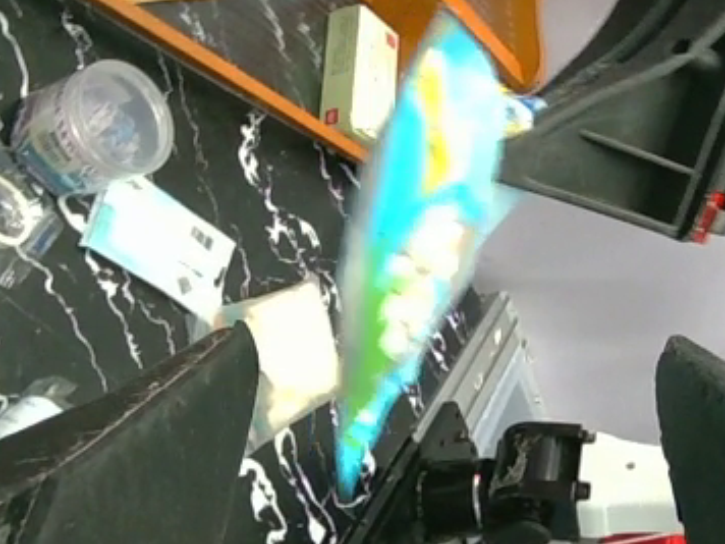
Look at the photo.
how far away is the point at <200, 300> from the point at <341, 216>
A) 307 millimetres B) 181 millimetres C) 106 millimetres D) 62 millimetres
B
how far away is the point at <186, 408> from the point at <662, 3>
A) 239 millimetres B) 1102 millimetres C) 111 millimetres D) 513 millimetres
A
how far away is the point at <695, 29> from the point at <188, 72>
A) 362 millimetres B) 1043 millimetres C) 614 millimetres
A
